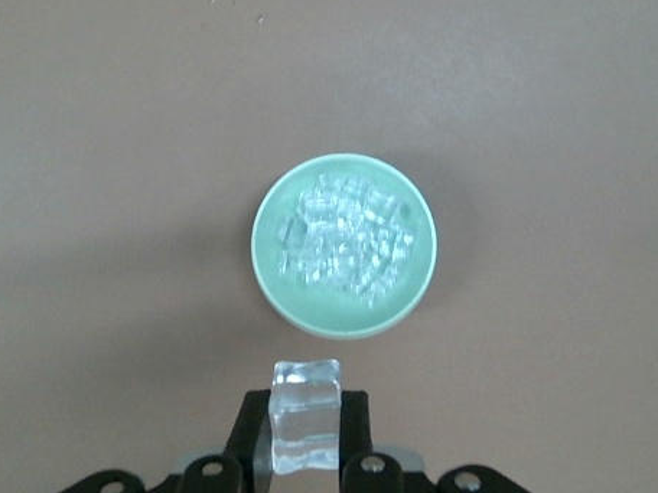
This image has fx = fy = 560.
the bowl at pixel x=342, y=322 depth estimate ... 44 cm
the surface at x=313, y=62 z-depth ... 43 cm
distance camera to the surface at x=479, y=290 ... 46 cm
dist the bowl at pixel x=342, y=322 to the surface at x=150, y=159 ... 20 cm
the surface at x=355, y=25 distance to camera ... 43 cm
